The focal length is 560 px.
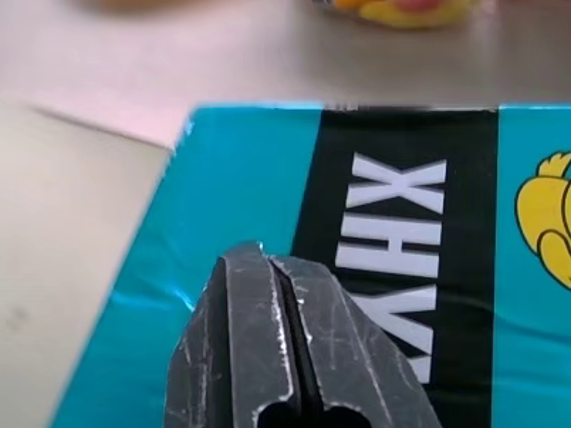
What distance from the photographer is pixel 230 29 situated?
33.9 centimetres

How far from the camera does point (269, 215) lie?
0.124 metres

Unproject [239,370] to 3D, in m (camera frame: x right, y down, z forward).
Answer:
(-0.005, 0.017, 0.062)

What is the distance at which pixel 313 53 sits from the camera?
30.6 cm

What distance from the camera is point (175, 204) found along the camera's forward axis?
5.10 inches

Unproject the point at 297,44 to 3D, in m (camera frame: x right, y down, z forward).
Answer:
(0.006, -0.092, 0.315)

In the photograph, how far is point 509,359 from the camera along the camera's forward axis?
9.9cm

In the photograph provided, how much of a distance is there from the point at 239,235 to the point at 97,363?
1.58 inches

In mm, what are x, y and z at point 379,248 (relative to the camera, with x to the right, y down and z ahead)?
(19, 7, 114)

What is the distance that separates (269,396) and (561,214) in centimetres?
8.0

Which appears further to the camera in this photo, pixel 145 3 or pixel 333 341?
pixel 145 3

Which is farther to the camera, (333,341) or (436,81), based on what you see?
(436,81)

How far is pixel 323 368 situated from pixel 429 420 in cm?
1.3

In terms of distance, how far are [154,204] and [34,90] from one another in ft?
0.766

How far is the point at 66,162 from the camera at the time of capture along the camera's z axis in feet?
0.907

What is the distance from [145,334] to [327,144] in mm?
60

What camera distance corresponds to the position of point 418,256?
112 millimetres

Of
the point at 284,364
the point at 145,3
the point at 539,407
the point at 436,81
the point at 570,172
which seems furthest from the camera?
the point at 145,3

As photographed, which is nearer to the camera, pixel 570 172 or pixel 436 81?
pixel 570 172

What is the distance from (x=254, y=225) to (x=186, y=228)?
1.6cm

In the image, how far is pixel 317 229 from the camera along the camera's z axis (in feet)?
0.393

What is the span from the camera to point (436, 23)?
29.9cm

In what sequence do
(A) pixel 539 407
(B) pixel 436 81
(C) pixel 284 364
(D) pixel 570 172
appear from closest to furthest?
(C) pixel 284 364 → (A) pixel 539 407 → (D) pixel 570 172 → (B) pixel 436 81
